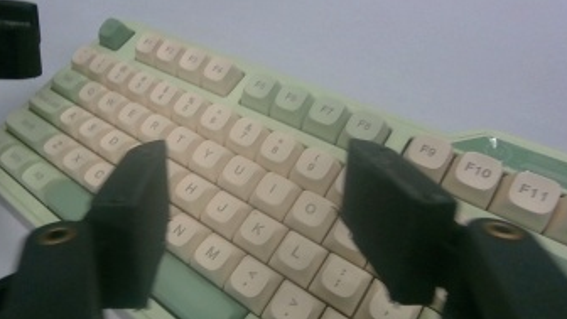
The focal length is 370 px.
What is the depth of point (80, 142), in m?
0.21
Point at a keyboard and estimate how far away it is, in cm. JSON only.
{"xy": [211, 127], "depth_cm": 18.5}
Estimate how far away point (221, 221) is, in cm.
15.8
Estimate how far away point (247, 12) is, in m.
0.29
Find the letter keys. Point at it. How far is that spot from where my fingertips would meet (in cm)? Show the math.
Where the fingertips would meet: pixel (259, 191), depth ~ 11.2 cm
Letter keys: pixel (253, 221), depth ~ 15.5 cm
Ahead = object depth - fingertip depth = 15.5 - 11.2 = 4.3 cm
Right of the fingertips ~ 0.1 cm
Down from the fingertips ~ 1.5 cm
Distance = sqrt(ahead**2 + right**2 + down**2) = sqrt(4.3**2 + 0.1**2 + 1.5**2) = 4.6 cm
